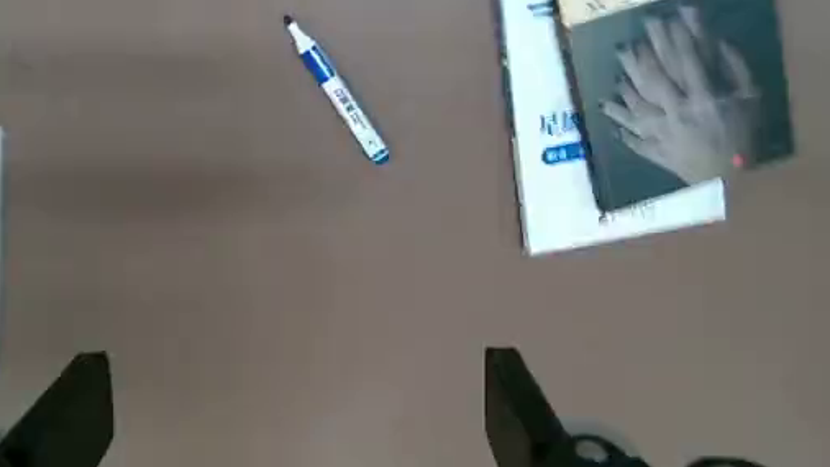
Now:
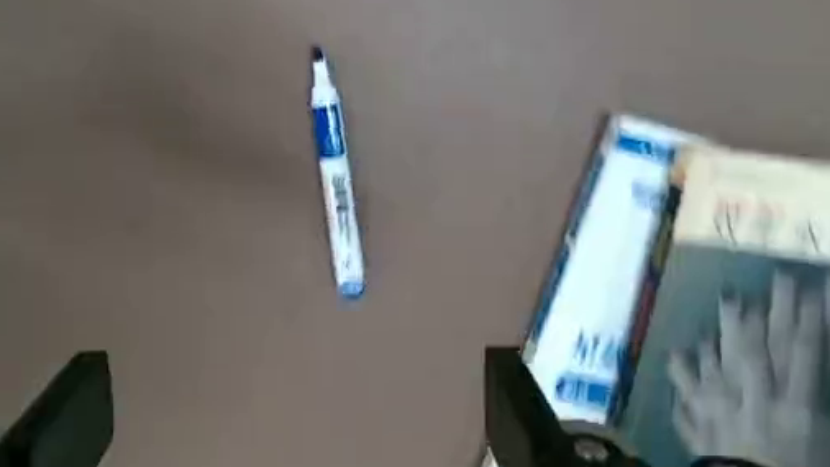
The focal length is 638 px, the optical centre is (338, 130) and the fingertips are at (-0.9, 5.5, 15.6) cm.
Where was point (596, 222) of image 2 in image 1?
[514, 41]
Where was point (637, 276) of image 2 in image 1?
[559, 63]
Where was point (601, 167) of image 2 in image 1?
[500, 5]
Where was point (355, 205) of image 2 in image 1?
[357, 103]
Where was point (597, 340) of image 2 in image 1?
[555, 117]
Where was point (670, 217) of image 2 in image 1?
[557, 15]
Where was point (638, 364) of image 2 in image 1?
[585, 120]
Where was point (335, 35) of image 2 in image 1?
[294, 2]
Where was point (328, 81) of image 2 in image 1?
[303, 33]
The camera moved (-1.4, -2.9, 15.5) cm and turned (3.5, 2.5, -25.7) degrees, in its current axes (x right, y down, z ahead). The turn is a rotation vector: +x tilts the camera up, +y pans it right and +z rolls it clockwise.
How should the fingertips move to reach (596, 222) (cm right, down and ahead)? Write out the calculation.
Match in image 1: (514, 41)
Lens distortion: small
Without the rotation = (514, 41) rotated by (-3.5, -2.5, 25.7) degrees = (497, 158)
Disparity in x = 497 - 596 = -99 px
Pixels from centre = 497 - 338 = 159 px
Depth = (focal length · move right - pixels from centre · move ahead) / disparity = (638 · (-1.4) - 159 · 15.5) / (-99) = (-893.2 - 2464.5) / (-99) = -3357.7 / (-99) = 33.9 cm
Right of the camera = (x - centre x) · depth / focal length = (596 - 338) · 33.9 / 638 = 13.7 cm
Down from the camera = (y - centre y) · depth / focal length = (222 - 130) · 33.9 / 638 = 4.9 cm
From the fingertips = (right, down, depth) - fingertips = (13.7, 4.9, 33.9) - (-0.9, 5.5, 15.6) = (14.6, -0.6, 18.3) cm
Between the fingers? no
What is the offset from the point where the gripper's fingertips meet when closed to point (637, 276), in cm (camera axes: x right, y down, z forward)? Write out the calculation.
Match in image 1: (559, 63)
Lens distortion: small
Without the rotation = (559, 63) rotated by (-3.5, -2.5, 25.7) degrees = (528, 196)
Disparity in x = 528 - 637 = -109 px
Pixels from centre = 528 - 338 = 190 px
Depth = (focal length · move right - pixels from centre · move ahead) / disparity = (638 · (-1.4) - 190 · 15.5) / (-109) = (-893.2 - 2945) / (-109) = -3838.2 / (-109) = 35.2 cm
Right of the camera ≈ 16.6 cm
Down from the camera ≈ 8.1 cm
From the fingertips = (right, down, depth) - fingertips = (16.6, 8.1, 35.2) - (-0.9, 5.5, 15.6) = (17.5, 2.6, 19.6) cm
Between the fingers? no
